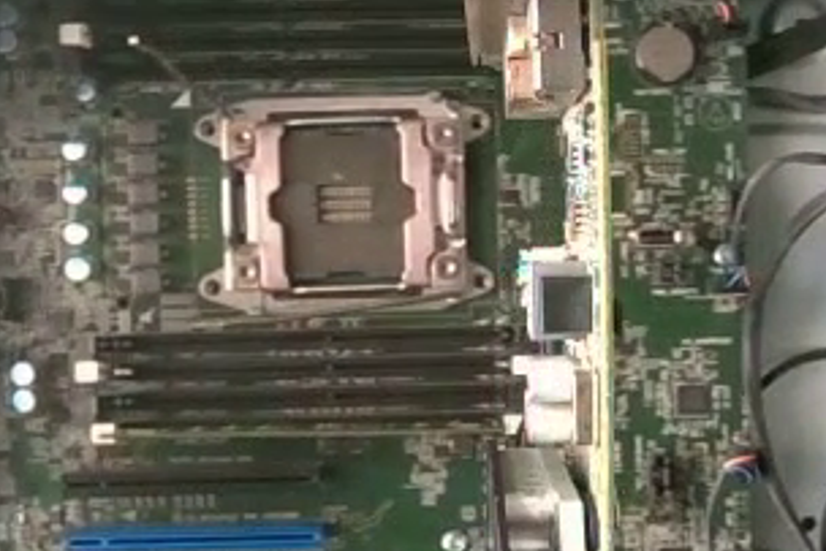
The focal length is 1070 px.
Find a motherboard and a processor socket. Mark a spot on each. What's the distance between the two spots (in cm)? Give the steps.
Motherboard: pixel (262, 275), depth ≈ 37.1 cm
Processor socket: pixel (346, 183), depth ≈ 37.5 cm
Gap in the image plane ≈ 4.3 cm
Depth gap = 37.5 - 37.1 = 0.4 cm
Total distance = sqrt(gap in the image plane^2 + depth gap^2) = sqrt(4.3^2 + 0.4^2) = 4.3 cm
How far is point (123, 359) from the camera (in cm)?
37.1
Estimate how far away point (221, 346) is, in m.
0.375
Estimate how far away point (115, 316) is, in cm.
37.6
